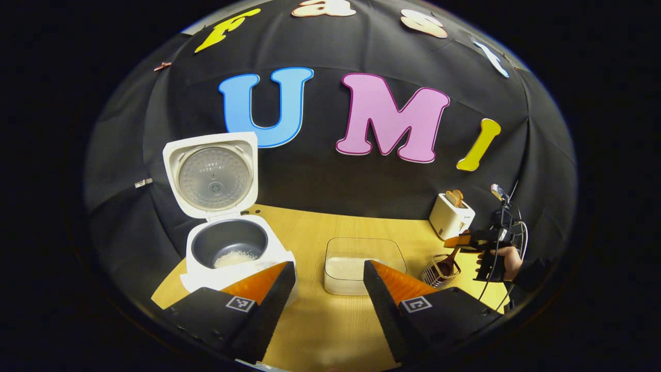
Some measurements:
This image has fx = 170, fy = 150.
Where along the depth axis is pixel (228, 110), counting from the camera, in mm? From where the picture was taken, pixel (228, 110) is about 432 mm away.
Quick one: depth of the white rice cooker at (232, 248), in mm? Measured from the camera, the white rice cooker at (232, 248) is 410 mm away.
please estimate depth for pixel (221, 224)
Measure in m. The distance from the camera to pixel (221, 224) is 0.380 m.
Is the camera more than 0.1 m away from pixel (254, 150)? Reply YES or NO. YES.
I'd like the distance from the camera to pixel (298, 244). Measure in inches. The distance between the lens and pixel (298, 244) is 22.0 in.
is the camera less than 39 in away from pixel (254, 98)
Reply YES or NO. YES.
